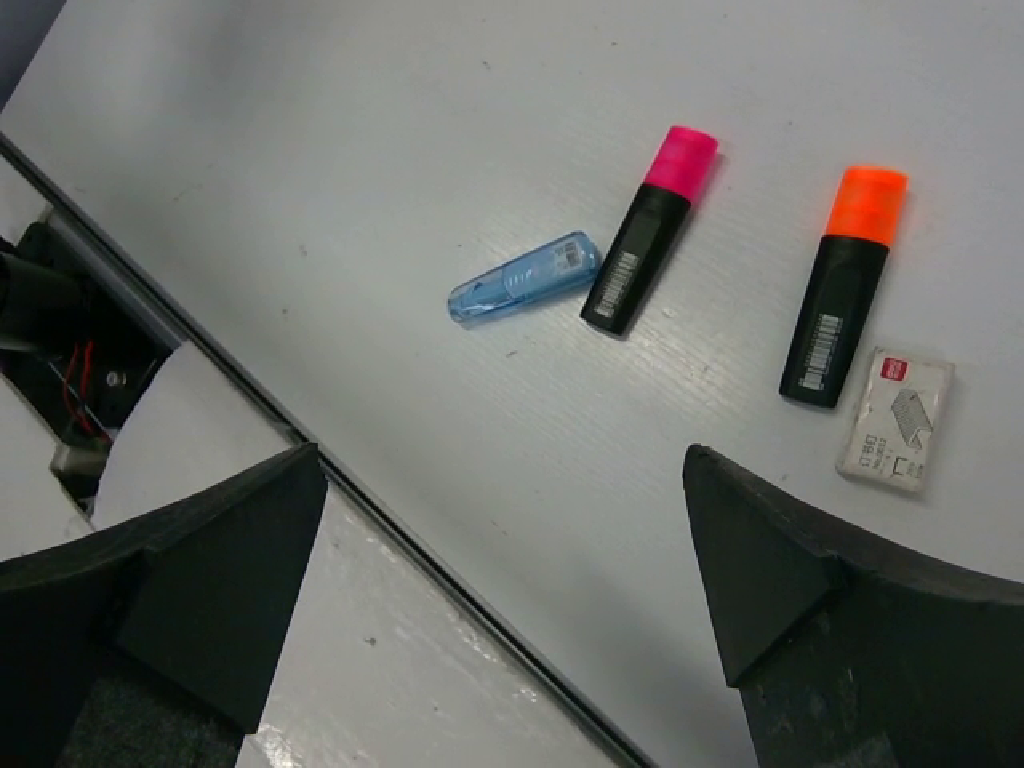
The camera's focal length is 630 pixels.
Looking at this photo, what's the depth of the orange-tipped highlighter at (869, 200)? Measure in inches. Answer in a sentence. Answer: Along the camera's viewing axis, the orange-tipped highlighter at (869, 200) is 10 inches out.
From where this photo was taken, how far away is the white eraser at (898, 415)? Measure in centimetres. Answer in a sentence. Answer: The camera sees the white eraser at (898, 415) at a depth of 25 centimetres.
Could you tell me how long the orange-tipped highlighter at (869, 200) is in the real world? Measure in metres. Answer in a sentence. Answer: The maximum extent of the orange-tipped highlighter at (869, 200) is roughly 0.11 metres.
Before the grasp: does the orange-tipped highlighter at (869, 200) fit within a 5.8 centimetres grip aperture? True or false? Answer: True.
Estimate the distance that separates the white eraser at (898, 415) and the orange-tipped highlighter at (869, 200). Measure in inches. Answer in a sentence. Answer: The real-world distance between the white eraser at (898, 415) and the orange-tipped highlighter at (869, 200) is approximately 4 inches.
